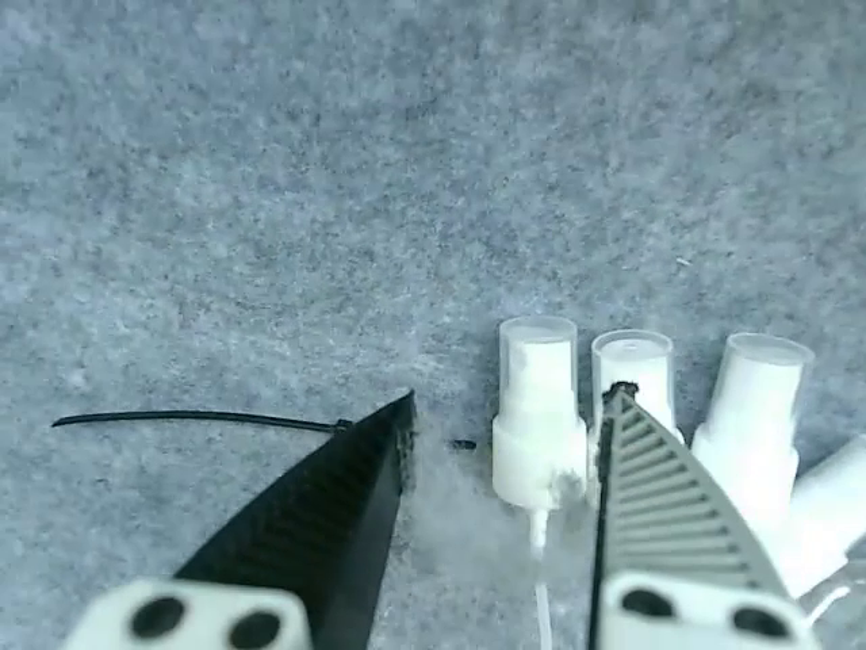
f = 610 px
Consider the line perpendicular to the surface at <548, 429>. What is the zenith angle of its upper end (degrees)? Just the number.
18

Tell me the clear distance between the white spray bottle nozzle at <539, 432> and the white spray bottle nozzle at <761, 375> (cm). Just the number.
2.8

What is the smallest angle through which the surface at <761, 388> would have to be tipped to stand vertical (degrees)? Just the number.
54

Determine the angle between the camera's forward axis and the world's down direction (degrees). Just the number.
22

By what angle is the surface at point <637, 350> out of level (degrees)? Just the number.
85

